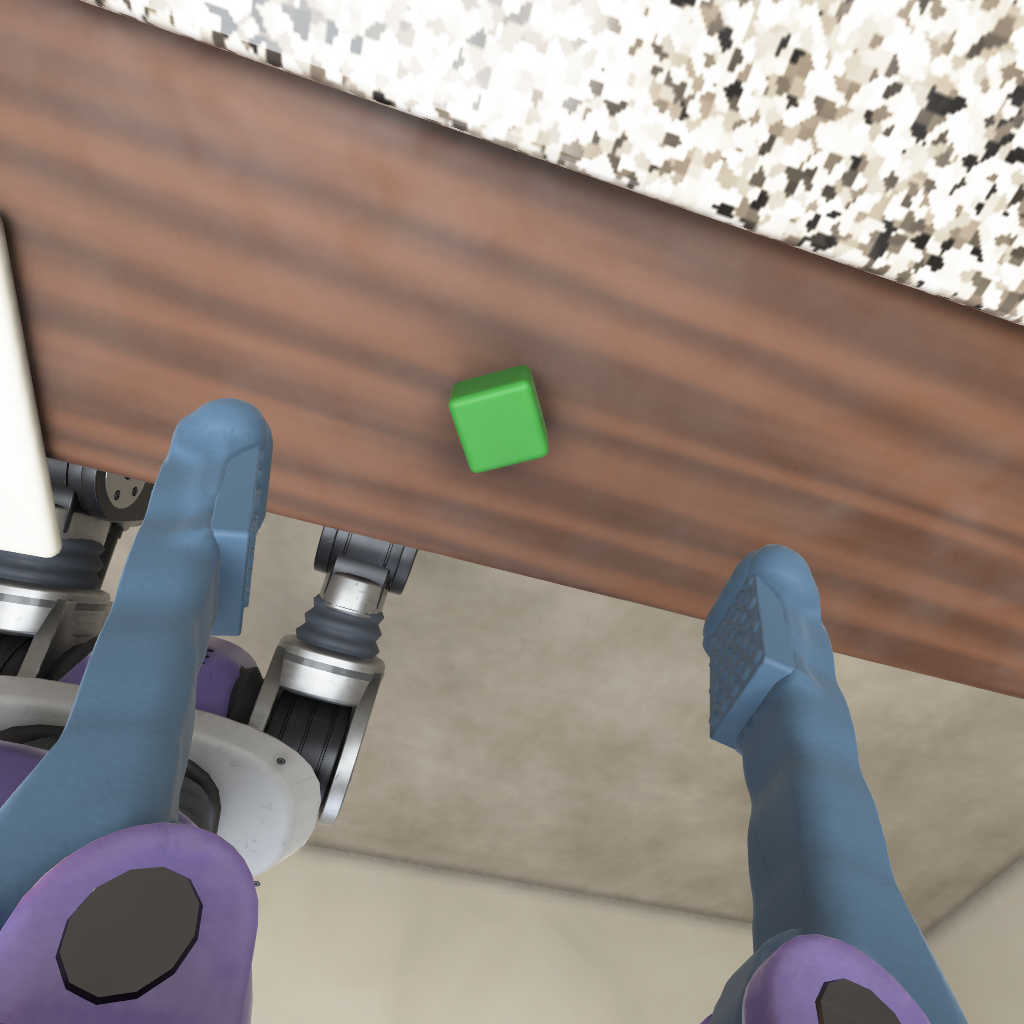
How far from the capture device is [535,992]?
152.1 cm

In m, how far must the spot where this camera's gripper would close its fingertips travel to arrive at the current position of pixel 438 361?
0.111

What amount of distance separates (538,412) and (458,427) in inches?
1.12

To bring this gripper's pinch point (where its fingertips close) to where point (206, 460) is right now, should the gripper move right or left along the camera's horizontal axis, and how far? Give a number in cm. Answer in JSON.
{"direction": "left", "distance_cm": 5.1}

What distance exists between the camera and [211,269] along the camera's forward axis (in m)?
0.210

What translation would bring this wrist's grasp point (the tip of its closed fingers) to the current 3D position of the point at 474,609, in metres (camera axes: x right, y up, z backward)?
(-0.074, -0.192, -1.099)

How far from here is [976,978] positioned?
5.519 feet

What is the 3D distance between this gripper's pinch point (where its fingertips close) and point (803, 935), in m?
0.088

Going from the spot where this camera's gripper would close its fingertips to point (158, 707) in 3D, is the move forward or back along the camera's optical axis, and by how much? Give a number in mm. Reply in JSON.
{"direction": "back", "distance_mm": 69}

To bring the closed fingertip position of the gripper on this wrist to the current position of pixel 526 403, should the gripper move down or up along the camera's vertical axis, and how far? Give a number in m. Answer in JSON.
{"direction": "up", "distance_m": 0.041}

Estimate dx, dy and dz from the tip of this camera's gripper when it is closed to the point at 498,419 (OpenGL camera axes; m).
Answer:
(-0.004, 0.036, -0.078)

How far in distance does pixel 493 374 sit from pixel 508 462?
0.107 feet

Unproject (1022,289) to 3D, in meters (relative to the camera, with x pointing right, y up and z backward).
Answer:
(0.165, 0.072, -0.198)

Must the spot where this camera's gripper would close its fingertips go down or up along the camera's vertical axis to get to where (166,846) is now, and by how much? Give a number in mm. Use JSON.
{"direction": "down", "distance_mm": 25}

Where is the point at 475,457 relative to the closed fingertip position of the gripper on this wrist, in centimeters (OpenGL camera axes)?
(-1.2, 2.3, -8.5)

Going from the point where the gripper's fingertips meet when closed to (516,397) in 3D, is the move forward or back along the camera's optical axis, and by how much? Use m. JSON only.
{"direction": "forward", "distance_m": 0.074}

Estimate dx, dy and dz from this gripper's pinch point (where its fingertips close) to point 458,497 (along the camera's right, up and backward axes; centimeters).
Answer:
(-2.1, 1.0, -11.9)

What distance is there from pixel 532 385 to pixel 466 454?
0.034 m

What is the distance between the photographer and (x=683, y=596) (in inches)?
11.02

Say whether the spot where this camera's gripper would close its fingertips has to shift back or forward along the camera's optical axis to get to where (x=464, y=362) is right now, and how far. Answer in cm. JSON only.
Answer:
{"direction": "forward", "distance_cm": 9.0}
